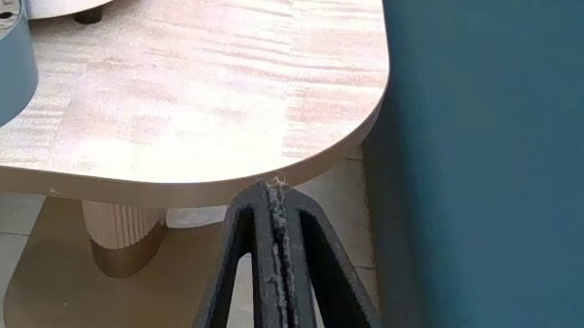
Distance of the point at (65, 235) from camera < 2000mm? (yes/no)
yes
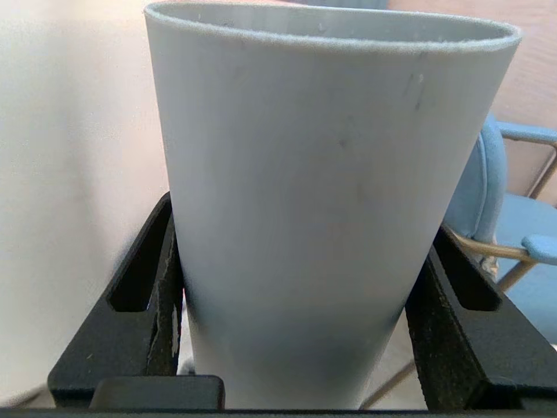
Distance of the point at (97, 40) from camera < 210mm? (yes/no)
yes
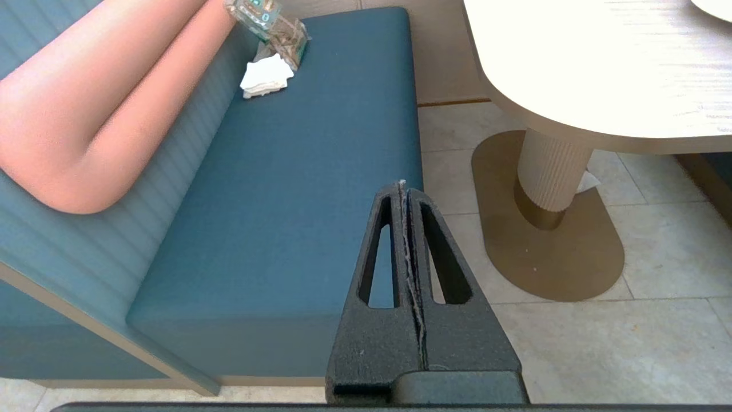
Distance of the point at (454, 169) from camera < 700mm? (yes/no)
no
